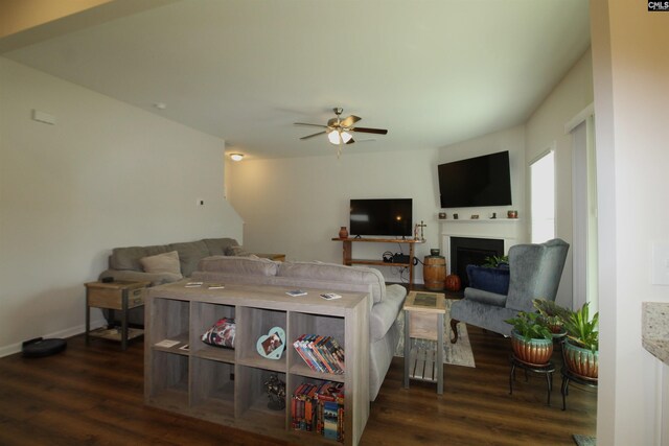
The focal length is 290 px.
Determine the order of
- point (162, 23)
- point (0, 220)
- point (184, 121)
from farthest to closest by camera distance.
point (184, 121)
point (0, 220)
point (162, 23)

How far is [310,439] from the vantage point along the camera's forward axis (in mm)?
1651

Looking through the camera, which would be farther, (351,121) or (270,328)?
(351,121)

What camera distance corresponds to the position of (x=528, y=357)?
76.5 inches

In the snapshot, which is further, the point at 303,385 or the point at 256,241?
the point at 256,241

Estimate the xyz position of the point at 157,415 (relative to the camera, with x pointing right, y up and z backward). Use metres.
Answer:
(-1.16, -1.26, -1.88)

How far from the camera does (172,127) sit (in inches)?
174

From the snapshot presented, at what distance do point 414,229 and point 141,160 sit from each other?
4769 mm

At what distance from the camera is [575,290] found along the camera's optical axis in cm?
275

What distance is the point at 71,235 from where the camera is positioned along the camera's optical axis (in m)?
3.17

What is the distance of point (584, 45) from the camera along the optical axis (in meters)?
2.38

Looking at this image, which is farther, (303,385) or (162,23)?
(162,23)

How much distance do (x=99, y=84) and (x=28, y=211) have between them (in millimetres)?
1528

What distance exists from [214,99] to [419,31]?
2.52 m

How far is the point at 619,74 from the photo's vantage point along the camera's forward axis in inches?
34.9

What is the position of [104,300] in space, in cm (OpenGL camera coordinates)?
(-236, -79, -294)

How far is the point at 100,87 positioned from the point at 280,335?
3.54 meters

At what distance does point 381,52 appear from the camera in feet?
8.21

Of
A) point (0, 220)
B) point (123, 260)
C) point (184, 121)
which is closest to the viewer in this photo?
point (0, 220)

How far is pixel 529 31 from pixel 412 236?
4034 millimetres

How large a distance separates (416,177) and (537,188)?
7.36ft

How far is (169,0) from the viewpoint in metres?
1.48

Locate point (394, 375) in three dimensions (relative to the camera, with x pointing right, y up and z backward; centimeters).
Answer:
(50, -127, -240)
